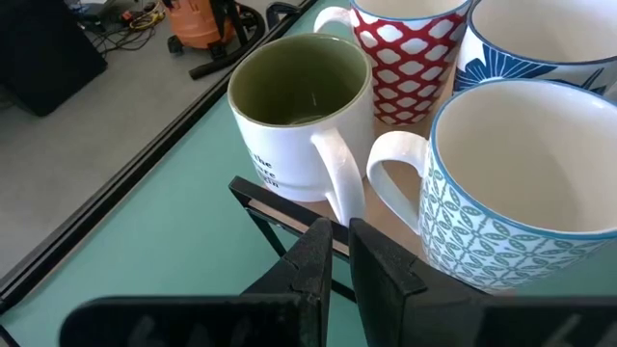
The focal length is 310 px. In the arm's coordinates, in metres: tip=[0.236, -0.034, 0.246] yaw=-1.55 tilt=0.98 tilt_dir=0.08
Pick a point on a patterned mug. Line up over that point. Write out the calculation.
Patterned mug: at (408, 32)
Spot straight below the gripper: (344, 344)
Offset right in the image ≈ 0.050 m
Offset up in the image ≈ 0.136 m
Image right, in the arm's axes = (cos(yaw), sin(yaw)) = (cos(-1.55), sin(-1.55)) = (0.021, -1.000)
Image up, in the arm's axes = (-sin(yaw), cos(yaw)) = (1.000, 0.021)
Move = offset right · image right + offset up · image up = 0.050 · (0.021, -1.000) + 0.136 · (1.000, 0.021) = (0.137, -0.047) m
Target = tip + move = (0.236, -0.034) + (0.137, -0.047) = (0.373, -0.081) m
Distance to move = √(0.137² + (-0.047)²) = 0.145 m
Already lined up (within 0.02 m)? 0.145 ≥ 0.02, so no
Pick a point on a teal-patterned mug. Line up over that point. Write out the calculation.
Teal-patterned mug: at (515, 163)
Spot straight below the gripper: (344, 344)
Offset right in the image ≈ 0.095 m
Offset up in the image ≈ 0.053 m
Image right, in the arm's axes = (cos(yaw), sin(yaw)) = (cos(-1.55), sin(-1.55)) = (0.021, -1.000)
Image up, in the arm's axes = (-sin(yaw), cos(yaw)) = (1.000, 0.021)
Move = offset right · image right + offset up · image up = 0.095 · (0.021, -1.000) + 0.053 · (1.000, 0.021) = (0.055, -0.094) m
Target = tip + move = (0.236, -0.034) + (0.055, -0.094) = (0.291, -0.128) m
Distance to move = √(0.055² + (-0.094)²) = 0.109 m
Already lined up (within 0.02 m)? 0.109 ≥ 0.02, so no
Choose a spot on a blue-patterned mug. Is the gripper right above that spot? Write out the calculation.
Blue-patterned mug: at (534, 39)
Spot straight below the gripper: (344, 344)
Offset right in the image ≈ 0.128 m
Offset up in the image ≈ 0.132 m
Image right, in the arm's axes = (cos(yaw), sin(yaw)) = (cos(-1.55), sin(-1.55)) = (0.021, -1.000)
Image up, in the arm's axes = (-sin(yaw), cos(yaw)) = (1.000, 0.021)
Move = offset right · image right + offset up · image up = 0.128 · (0.021, -1.000) + 0.132 · (1.000, 0.021) = (0.135, -0.125) m
Target = tip + move = (0.236, -0.034) + (0.135, -0.125) = (0.371, -0.159) m
Distance to move = √(0.135² + (-0.125)²) = 0.184 m
Lined up (within 0.02 m)? 0.184 ≥ 0.02, so no
